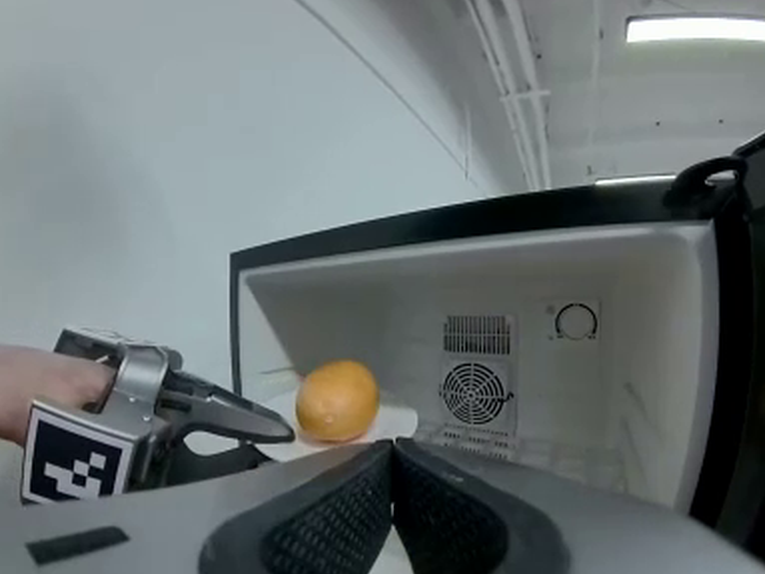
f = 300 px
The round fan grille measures 0.081 m across.
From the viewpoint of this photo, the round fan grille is 0.350 m away.
